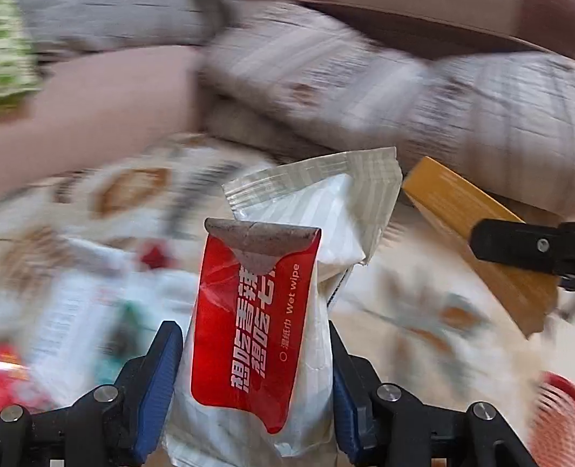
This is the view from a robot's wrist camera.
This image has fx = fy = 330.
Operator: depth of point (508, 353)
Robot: 10.1 in
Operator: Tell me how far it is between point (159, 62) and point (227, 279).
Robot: 26.5 in
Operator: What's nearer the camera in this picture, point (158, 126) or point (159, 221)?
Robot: point (159, 221)
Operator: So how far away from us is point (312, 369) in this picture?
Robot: 3.2 in
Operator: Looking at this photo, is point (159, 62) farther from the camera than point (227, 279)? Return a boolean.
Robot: true
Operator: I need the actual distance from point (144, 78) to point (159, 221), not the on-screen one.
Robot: 14.7 in
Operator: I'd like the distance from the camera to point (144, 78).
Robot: 22.1 in
